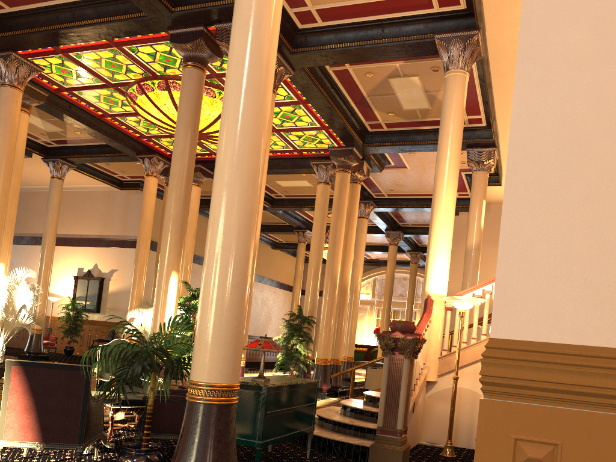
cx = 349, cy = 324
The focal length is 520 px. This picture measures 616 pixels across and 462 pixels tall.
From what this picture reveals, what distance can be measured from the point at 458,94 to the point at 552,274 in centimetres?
672

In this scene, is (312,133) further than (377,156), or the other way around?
(377,156)

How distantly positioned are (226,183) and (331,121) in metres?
7.96

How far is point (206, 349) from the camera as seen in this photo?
3.66 metres

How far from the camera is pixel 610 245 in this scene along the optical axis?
1.65 metres

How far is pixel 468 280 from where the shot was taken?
11.6 meters

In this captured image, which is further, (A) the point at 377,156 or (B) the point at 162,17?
(A) the point at 377,156

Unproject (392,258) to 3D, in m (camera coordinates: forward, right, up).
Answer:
(20.48, 1.66, 2.55)

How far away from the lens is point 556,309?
5.53 ft

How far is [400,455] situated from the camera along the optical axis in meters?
5.62

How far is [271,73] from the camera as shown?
12.6ft

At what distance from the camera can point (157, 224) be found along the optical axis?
62.0 feet

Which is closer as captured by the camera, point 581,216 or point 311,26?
point 581,216

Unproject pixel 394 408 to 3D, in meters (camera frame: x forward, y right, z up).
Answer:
(5.73, 0.51, -0.93)

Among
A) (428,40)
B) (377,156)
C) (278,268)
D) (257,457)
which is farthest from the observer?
(278,268)

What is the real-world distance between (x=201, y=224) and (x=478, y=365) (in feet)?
55.0

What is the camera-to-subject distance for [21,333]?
65.9 feet

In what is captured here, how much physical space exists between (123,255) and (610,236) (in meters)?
19.5

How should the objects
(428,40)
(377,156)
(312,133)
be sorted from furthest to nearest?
(377,156), (312,133), (428,40)

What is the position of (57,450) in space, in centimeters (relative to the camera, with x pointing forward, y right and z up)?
(508, -282, -122)

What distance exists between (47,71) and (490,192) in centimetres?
1177

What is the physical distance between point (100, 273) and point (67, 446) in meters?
16.6

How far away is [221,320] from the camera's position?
12.0 ft
